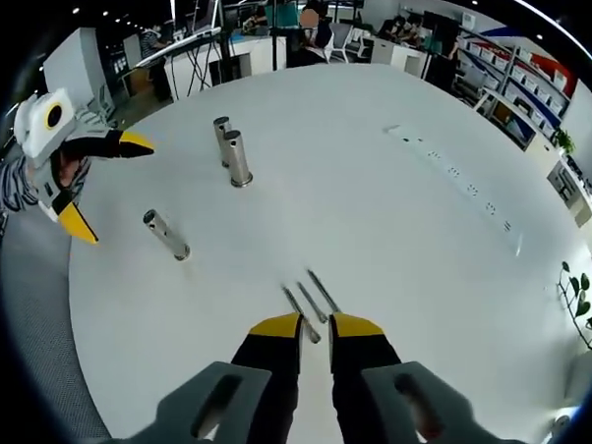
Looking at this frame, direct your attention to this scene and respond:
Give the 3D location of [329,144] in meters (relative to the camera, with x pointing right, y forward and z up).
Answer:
(0.047, 0.275, 0.108)

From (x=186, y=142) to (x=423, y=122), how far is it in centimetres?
46.1

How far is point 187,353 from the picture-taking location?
0.426ft

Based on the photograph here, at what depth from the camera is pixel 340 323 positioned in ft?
0.31

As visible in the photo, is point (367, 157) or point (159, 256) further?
point (367, 157)

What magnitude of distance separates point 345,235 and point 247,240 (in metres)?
0.09

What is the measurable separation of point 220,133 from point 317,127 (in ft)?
0.52

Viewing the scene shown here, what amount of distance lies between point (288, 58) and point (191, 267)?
7.870 ft

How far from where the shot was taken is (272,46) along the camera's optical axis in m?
1.31

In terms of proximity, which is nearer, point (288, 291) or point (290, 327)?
point (290, 327)

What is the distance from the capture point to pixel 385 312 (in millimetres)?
150

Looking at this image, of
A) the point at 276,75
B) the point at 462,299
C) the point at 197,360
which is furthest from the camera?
the point at 276,75

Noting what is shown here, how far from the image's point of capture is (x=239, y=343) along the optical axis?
139mm

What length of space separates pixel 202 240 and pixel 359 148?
0.23m

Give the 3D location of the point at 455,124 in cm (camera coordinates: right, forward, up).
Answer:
(40.1, 36.7, 25.1)

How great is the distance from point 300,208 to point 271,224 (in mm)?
34

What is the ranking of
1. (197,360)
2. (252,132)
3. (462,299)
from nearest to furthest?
(197,360) < (462,299) < (252,132)

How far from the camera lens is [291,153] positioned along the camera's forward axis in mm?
264

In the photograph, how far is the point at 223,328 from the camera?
0.476 feet

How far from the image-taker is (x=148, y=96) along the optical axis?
276.9 cm

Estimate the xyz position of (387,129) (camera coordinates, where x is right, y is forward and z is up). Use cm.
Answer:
(15.8, 31.0, 16.2)

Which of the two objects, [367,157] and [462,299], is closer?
[462,299]

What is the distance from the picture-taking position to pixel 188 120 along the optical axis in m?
0.34
